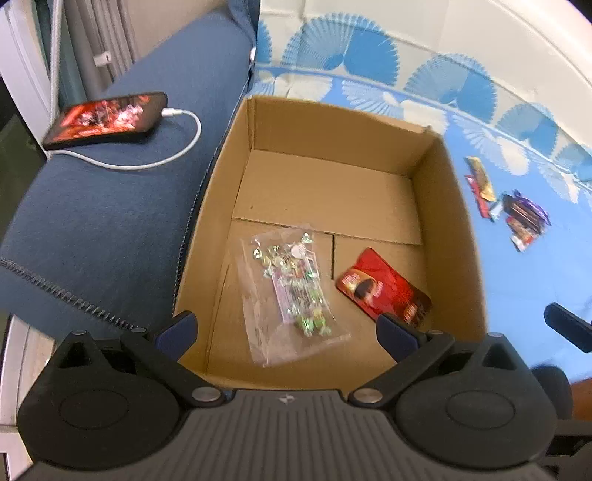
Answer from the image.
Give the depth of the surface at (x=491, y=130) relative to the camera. ~54.8 cm
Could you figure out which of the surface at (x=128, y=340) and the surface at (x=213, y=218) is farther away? the surface at (x=213, y=218)
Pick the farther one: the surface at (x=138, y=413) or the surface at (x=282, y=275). the surface at (x=282, y=275)
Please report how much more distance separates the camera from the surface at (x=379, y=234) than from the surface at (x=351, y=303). ~4.7 cm
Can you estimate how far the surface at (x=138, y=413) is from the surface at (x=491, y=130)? ~85.0 cm
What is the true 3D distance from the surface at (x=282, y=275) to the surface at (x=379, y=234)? ~14.6 cm
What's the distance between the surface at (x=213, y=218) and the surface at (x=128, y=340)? ~19.8 cm
